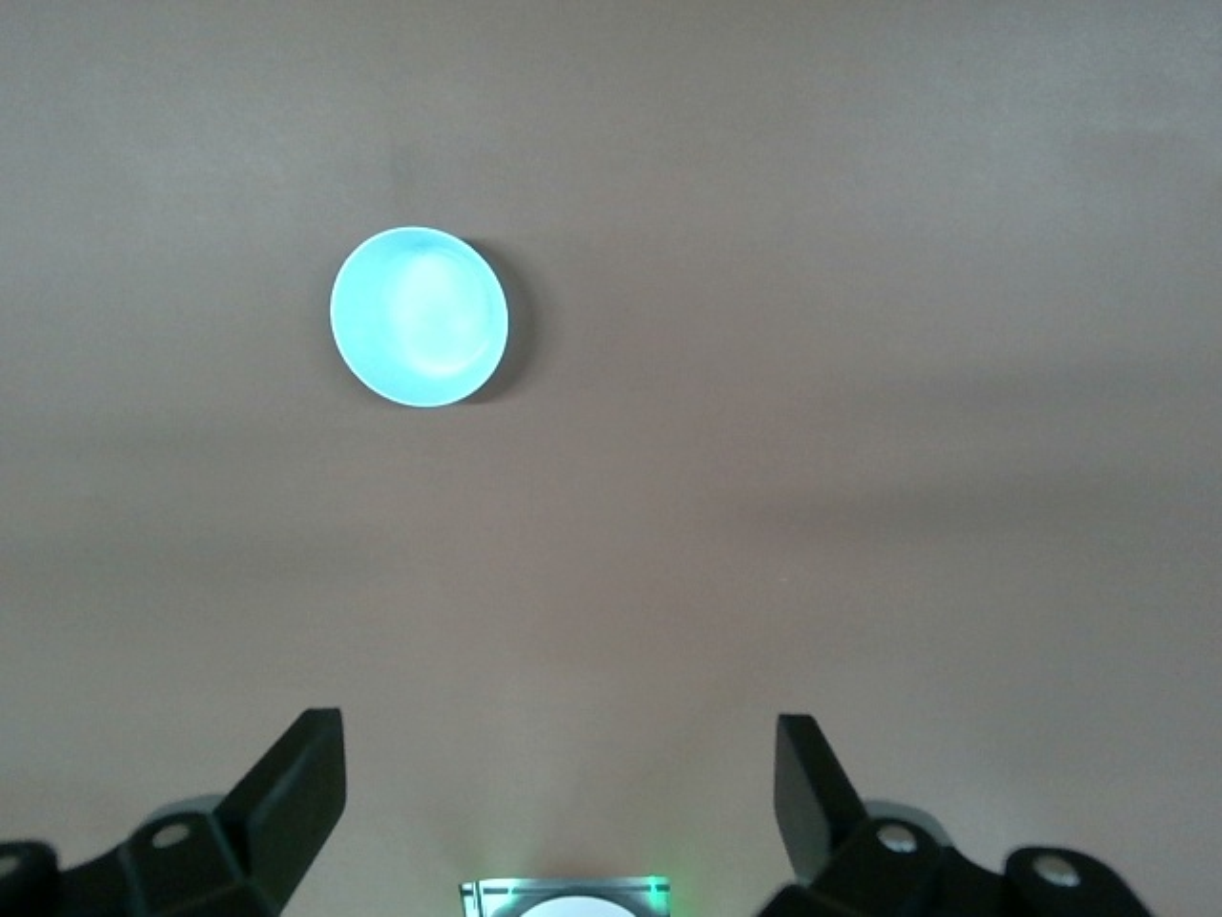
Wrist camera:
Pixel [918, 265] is 0.0 cm above the work surface.
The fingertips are 40.5 cm off the work surface.
